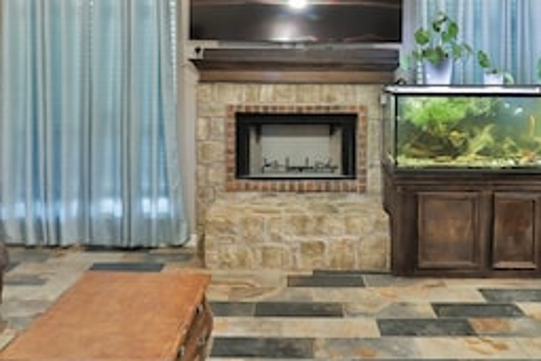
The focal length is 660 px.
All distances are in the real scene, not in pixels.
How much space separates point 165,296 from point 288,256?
6.82ft

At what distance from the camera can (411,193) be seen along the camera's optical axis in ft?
16.2

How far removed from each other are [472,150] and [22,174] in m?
3.72

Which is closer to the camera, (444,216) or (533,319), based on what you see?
(533,319)

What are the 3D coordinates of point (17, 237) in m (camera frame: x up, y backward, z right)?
(-0.45, -5.95, -2.14)

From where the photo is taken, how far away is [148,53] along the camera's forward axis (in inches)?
220

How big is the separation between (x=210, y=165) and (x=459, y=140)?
213 centimetres

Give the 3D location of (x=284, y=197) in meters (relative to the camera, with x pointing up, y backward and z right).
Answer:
(-0.12, -5.67, 0.13)

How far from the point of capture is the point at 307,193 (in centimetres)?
578

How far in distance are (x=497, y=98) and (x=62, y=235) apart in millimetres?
3778

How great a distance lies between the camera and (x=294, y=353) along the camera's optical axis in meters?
3.77

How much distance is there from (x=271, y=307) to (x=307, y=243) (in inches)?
32.9

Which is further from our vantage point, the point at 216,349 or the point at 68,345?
the point at 216,349

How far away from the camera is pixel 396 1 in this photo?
17.7 feet

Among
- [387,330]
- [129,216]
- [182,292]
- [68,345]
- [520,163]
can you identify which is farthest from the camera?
[129,216]

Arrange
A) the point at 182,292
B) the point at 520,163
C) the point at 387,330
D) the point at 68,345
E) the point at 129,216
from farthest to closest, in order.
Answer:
the point at 129,216 → the point at 520,163 → the point at 387,330 → the point at 182,292 → the point at 68,345

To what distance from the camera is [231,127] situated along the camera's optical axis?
5.71 meters

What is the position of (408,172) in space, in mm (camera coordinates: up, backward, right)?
(74, -4921, 1036)

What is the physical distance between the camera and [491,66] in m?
5.25

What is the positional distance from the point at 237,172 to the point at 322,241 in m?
1.09

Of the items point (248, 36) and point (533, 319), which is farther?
point (248, 36)

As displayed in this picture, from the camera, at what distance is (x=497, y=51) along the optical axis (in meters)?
5.38

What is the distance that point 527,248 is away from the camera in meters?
4.94
